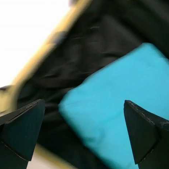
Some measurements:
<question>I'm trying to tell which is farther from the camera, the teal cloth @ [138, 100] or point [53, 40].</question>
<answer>The teal cloth @ [138, 100].</answer>
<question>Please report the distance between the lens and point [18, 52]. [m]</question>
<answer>Approximately 0.364 meters.</answer>
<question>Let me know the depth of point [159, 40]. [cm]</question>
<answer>Approximately 36.6 centimeters.</answer>
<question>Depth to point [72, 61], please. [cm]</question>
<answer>Approximately 36.5 centimeters.</answer>
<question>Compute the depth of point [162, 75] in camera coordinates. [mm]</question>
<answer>Approximately 361 millimeters.</answer>
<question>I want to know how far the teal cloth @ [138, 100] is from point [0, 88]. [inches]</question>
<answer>Approximately 13.1 inches.</answer>
